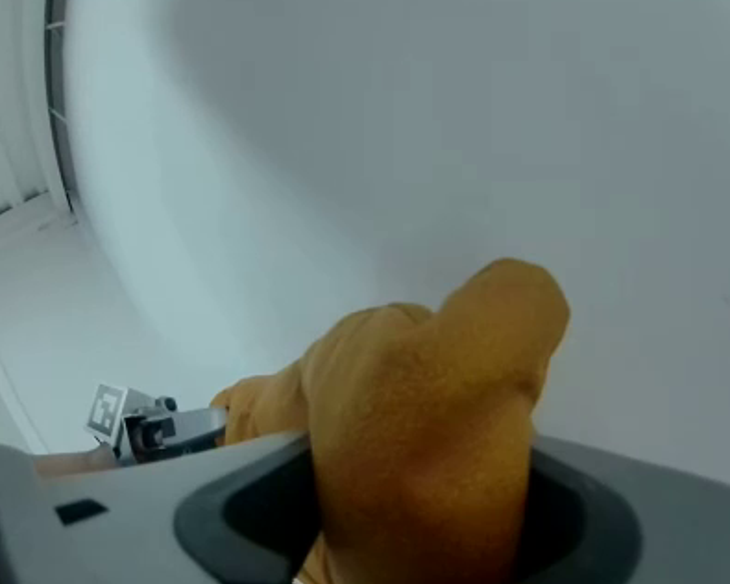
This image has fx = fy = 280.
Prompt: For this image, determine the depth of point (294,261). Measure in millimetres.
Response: Looks like 252 mm.

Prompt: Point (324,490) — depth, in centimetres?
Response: About 8.6 cm from the camera.

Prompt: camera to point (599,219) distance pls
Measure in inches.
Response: Looks like 3.9 in.

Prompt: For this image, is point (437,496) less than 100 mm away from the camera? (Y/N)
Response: Y

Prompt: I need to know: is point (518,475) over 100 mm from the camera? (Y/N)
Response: N

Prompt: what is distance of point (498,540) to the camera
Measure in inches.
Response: I'd say 2.5 in.

